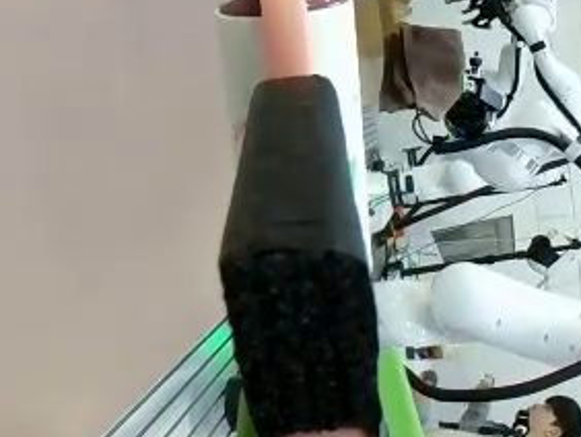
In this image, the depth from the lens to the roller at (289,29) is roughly 15.5 centimeters.
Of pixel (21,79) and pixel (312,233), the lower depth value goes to pixel (312,233).
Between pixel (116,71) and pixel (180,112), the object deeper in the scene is pixel (180,112).
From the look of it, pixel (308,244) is 9.2 centimeters from the camera.
